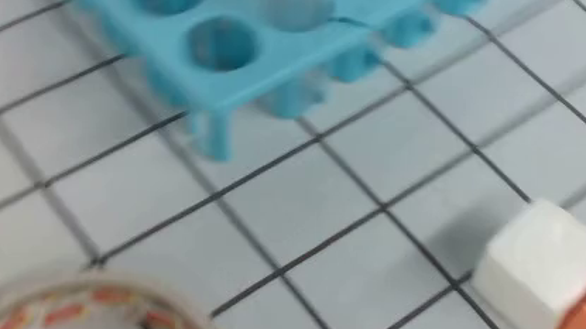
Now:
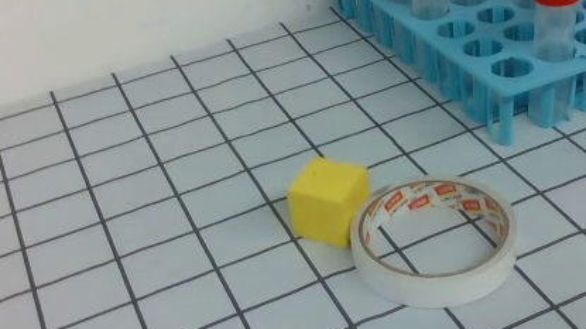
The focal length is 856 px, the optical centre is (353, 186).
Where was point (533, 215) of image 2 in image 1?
[267, 326]
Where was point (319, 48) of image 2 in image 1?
out of view
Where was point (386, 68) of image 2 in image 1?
out of view
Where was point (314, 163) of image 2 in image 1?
out of view
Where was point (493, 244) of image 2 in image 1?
out of view
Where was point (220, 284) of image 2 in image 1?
out of view
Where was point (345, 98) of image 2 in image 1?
out of view
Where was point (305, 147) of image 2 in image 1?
out of view
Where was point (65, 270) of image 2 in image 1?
out of view
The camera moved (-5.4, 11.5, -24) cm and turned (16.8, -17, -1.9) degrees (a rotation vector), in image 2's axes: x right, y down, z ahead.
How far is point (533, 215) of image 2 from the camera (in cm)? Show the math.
In image 1: (267, 326)
Lens distortion: small
Without the rotation = (267, 326) rotated by (-16.8, 17, 1.9) degrees = (520, 612)
Parallax in y = 612 - 215 = 397 px
Pixels from centre = 612 - 186 = 426 px
Depth = (focal length * move down - pixels from centre * move ahead) / parallax = (856 * 11.5 - 426 * (-24)) / 397 = (9844 - (-10224)) / 397 = 20068 / 397 = 50.5 cm
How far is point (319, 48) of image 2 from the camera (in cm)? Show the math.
In image 1: out of view, so can't triangulate
Estimated depth ≈ 69.4 cm
